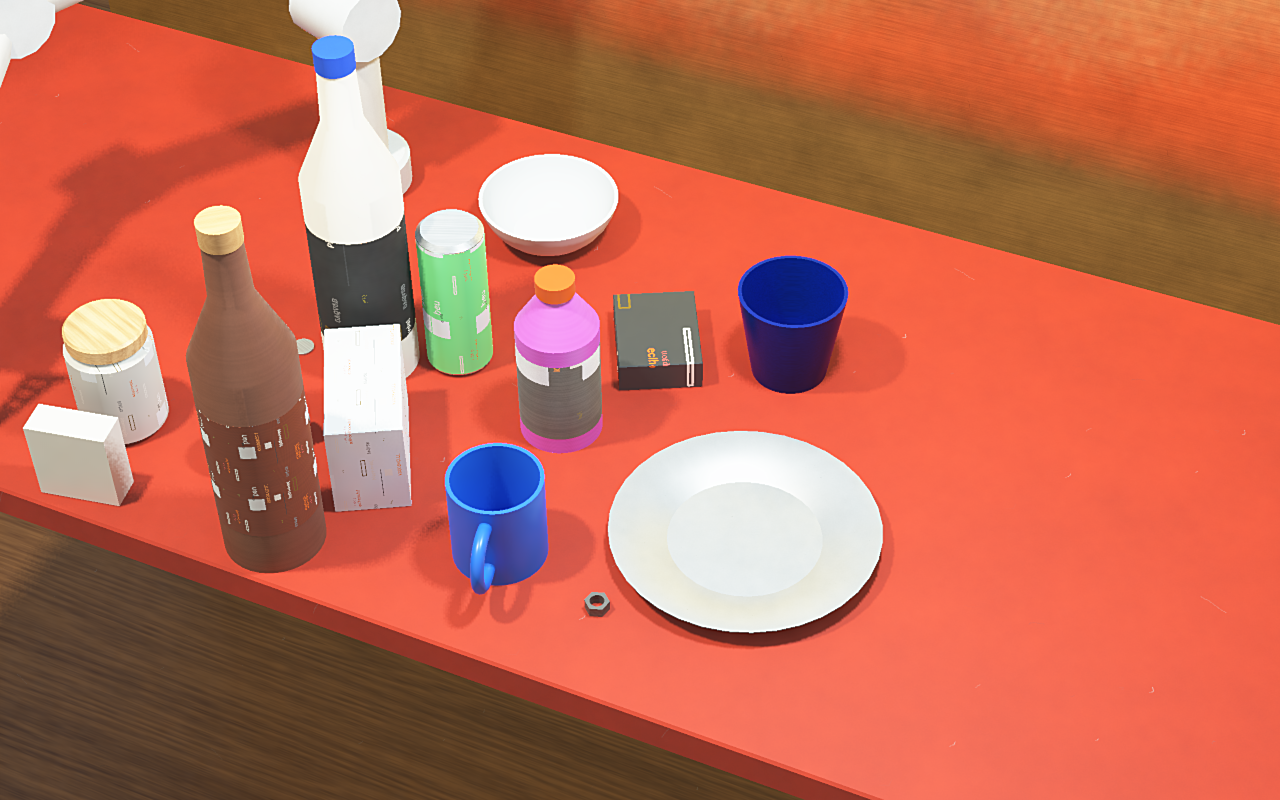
<question>depth from camera for the spot at pixel (577, 407)
(in m) Round it. Number only.</question>
<answer>1.6</answer>
<question>is the spot at pixel (95, 712) further away than 4 m from cam
Reply YES or NO.</question>
<answer>NO.</answer>
<question>Determine the distance from the bottle at (355, 210) to the bowl at (548, 203). (in m) Round it. Number only.</question>
<answer>0.3</answer>
<question>Which of the two, the bowl at (548, 203) or the jar at (115, 366), is further from the camera?</question>
<answer>bowl</answer>
<question>Please tell me the depth of the cup at (791, 303) as seen from the camera. (in m) Round it. Number only.</question>
<answer>1.7</answer>
<question>Estimate the distance from the camera to the spot at pixel (387, 472). (in m) Round it. Number only.</question>
<answer>1.6</answer>
<question>What distance separates the jar at (115, 366) from the cup at (791, 303)? (in m) Round it. Number only.</question>
<answer>0.5</answer>
<question>Less than 2.7 m from the camera: is that where the bottle at (355, 210) is? Reply YES or NO.</question>
<answer>YES.</answer>
